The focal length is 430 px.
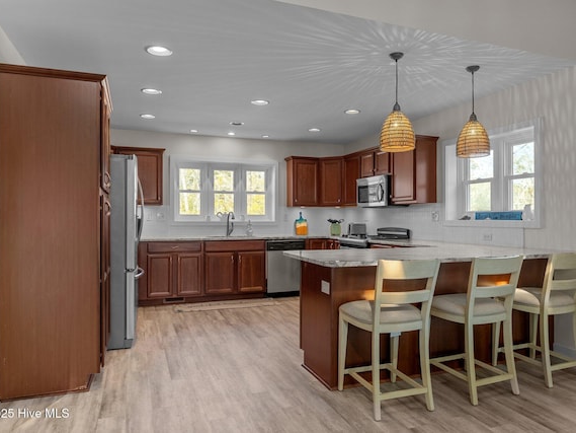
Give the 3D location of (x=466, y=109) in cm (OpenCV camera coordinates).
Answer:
(190, -115, 457)

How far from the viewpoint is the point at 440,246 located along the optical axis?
4091mm

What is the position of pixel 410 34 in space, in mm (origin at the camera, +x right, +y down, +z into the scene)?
(824, -1218, 2887)

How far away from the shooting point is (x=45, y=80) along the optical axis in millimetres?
2735

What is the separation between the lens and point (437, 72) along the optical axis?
3.60 metres

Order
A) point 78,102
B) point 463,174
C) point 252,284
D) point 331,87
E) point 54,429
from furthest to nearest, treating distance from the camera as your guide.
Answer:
1. point 252,284
2. point 463,174
3. point 331,87
4. point 78,102
5. point 54,429

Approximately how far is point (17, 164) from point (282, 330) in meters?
2.71

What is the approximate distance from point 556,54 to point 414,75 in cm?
105

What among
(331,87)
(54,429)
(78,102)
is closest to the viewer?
(54,429)

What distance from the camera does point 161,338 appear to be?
13.4 ft

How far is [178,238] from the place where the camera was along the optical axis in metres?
5.69

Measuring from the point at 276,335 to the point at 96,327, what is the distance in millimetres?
1765

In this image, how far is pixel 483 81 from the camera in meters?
3.82

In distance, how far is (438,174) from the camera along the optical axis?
4.98 meters

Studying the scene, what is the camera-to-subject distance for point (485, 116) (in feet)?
14.1

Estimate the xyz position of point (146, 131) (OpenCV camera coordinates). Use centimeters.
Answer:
(-197, -119, 610)

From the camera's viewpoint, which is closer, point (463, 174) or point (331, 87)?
point (331, 87)

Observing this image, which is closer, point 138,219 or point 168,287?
point 138,219

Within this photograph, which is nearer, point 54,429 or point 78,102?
point 54,429

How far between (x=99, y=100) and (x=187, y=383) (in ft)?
6.46

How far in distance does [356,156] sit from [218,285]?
2.65 metres

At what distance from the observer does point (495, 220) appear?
13.8 feet

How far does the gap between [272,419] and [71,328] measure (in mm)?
1425
